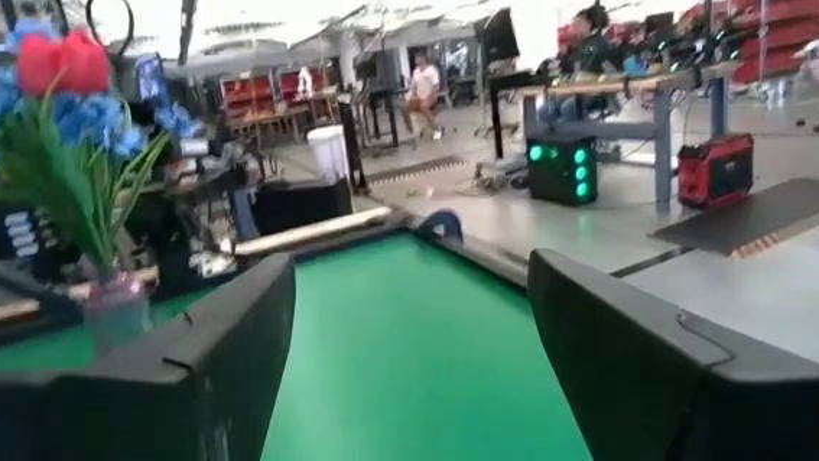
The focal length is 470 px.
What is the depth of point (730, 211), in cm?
279.8
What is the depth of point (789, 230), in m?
2.448
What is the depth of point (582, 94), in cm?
348.1
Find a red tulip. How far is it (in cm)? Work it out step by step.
Position in the image: (84, 65)
Opposite edges: (60, 62), (108, 63)
Size in pixels = sqrt((108 - 60)^2 + (63 - 62)^2) = 48 px
Real size ≈ 4.5 cm
Depth = focal length * real size / size in pixels = 470 * 4.5 / 48 = 44.1 cm
